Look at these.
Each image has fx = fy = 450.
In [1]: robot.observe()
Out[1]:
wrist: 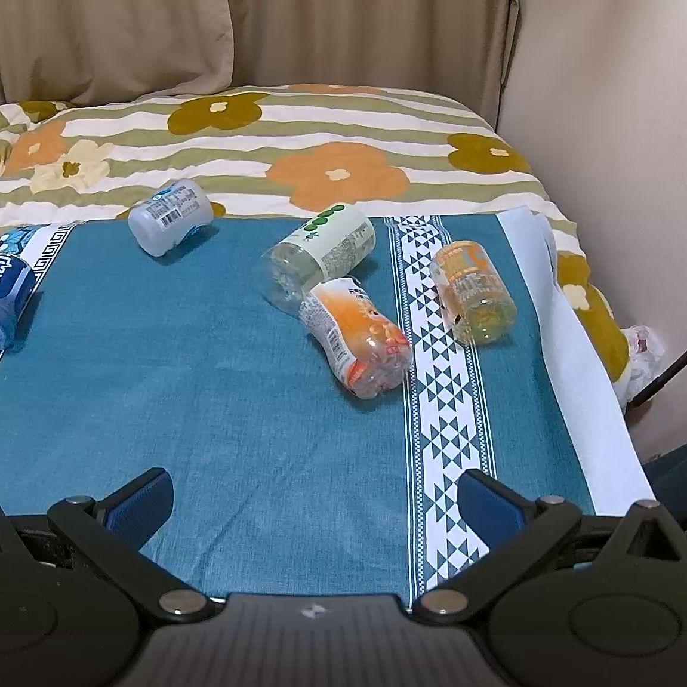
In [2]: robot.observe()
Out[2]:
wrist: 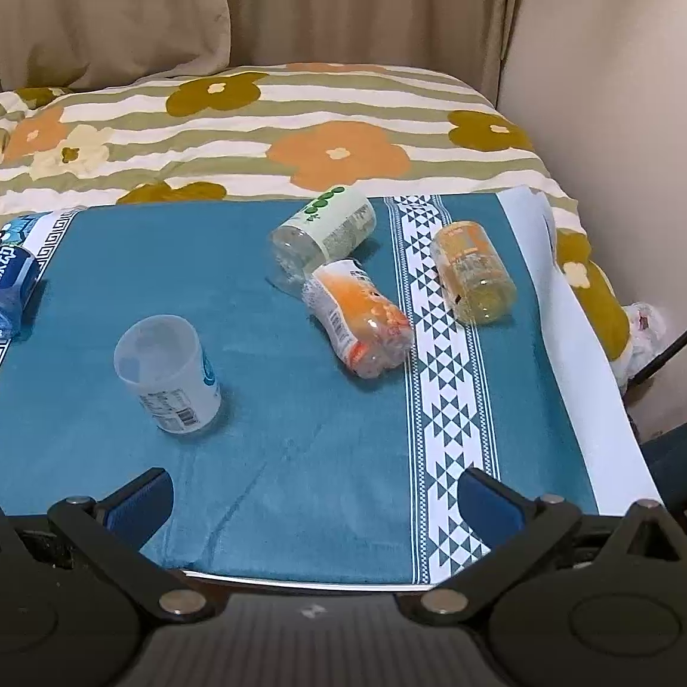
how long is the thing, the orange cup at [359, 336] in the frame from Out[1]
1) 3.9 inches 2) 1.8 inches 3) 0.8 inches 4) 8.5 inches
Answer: 1
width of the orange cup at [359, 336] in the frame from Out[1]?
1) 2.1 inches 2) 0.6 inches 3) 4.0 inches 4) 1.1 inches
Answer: 1
